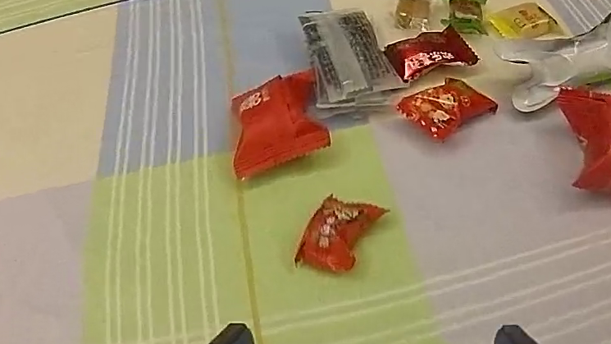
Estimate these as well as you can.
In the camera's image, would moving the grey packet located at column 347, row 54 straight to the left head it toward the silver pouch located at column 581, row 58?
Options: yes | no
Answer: no
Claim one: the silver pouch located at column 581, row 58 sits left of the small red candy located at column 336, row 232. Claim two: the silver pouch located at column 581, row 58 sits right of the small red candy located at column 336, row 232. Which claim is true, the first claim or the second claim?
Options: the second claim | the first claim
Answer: the second claim
